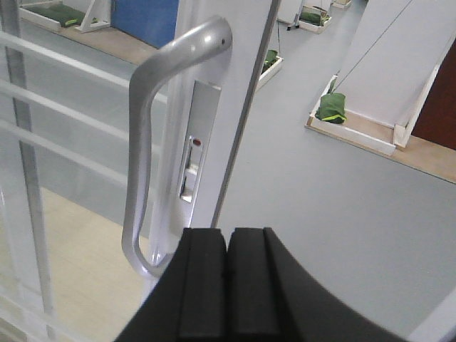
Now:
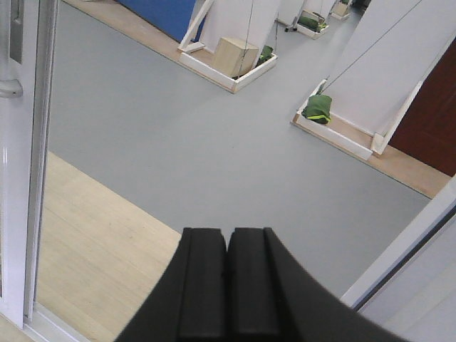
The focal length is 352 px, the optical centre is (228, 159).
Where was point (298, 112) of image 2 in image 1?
[312, 115]
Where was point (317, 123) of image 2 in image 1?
[333, 124]
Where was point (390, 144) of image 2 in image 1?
[413, 134]
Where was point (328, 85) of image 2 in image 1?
[339, 83]
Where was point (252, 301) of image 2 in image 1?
on the gripper
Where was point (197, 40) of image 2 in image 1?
hidden
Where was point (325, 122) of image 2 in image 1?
[341, 121]
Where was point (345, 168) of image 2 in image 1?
[369, 168]
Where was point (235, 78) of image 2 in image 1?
hidden
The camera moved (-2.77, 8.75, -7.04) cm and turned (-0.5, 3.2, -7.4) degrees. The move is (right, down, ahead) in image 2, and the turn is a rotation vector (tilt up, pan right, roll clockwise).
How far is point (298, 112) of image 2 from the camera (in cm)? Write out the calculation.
Match in image 1: (312, 115)
Lens distortion: small
Corrected for the turn = (312, 115) rotated by (0.5, -3.2, 7.4) degrees = (297, 122)
Shift in y = 122 - 112 = 10 px
Pixels from centre = 122 - 159 = -37 px
Depth = (focal length * move down - pixels from centre * move ahead) / shift = (352 * 8.75 - (-37) * (-7.04)) / 10 = (3080 - 260.48) / 10 = 2819.52 / 10 = 282.0 cm
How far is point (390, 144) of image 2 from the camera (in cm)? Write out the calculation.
Match in image 1: (413, 134)
Lens distortion: small
Corrected for the turn = (413, 134) rotated by (0.5, -3.2, 7.4) degrees = (391, 154)
Shift in y = 154 - 144 = 10 px
Pixels from centre = 154 - 159 = -5 px
Depth = (focal length * move down - pixels from centre * move ahead) / shift = (352 * 8.75 - (-5) * (-7.04)) / 10 = (3080 - 35.2) / 10 = 3044.8 / 10 = 304.5 cm
